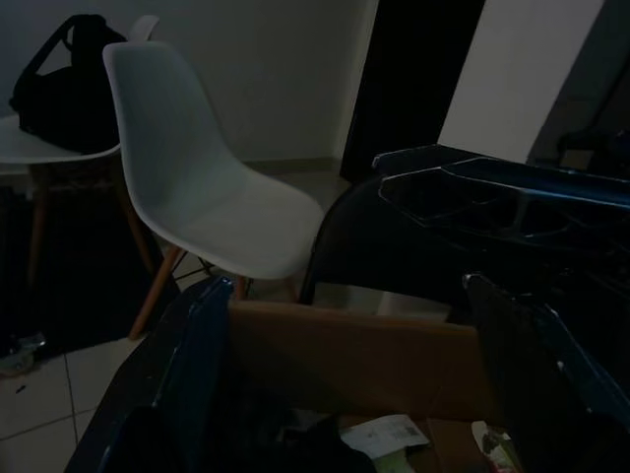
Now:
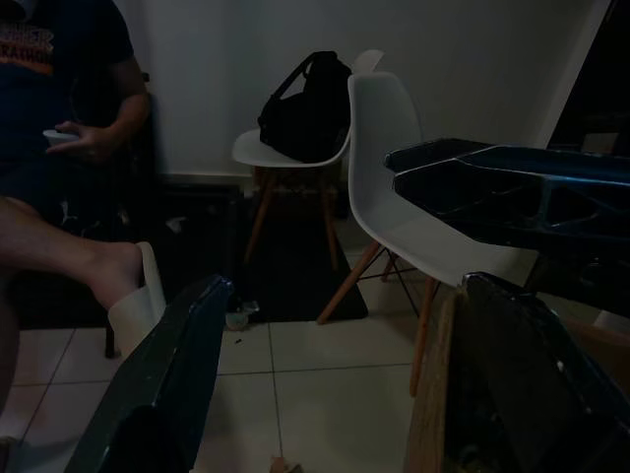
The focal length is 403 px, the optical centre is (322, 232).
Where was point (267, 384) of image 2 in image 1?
[64, 433]
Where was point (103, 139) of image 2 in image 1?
out of view
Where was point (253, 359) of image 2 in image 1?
[44, 405]
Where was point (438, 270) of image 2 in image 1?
[240, 264]
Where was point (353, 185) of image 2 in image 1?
[133, 180]
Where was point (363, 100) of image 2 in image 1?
[130, 76]
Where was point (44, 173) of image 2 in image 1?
out of view
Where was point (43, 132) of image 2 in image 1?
out of view
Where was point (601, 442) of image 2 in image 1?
on the gripper
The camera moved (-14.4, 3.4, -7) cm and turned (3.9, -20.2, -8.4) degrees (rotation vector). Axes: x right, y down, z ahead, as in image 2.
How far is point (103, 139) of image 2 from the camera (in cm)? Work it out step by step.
Same point in image 1: out of view, so can't triangulate
Estimated depth ≈ 90.7 cm
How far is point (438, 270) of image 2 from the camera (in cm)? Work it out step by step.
Same point in image 1: (240, 264)
Lens distortion: small
With the camera's turn undone = (240, 264) rotated by (-3.9, 20.2, 8.4) degrees = (377, 290)
Shift in x = 377 - 438 = -61 px
Pixels from centre = 377 - 322 = 55 px
Depth = (focal length × move right - pixels from centre × move ahead) / shift = (403 × (-14.4) - 55 × (-7)) / (-61) = (-5803.2 - (-385)) / (-61) = -5418.2 / (-61) = 88.8 cm
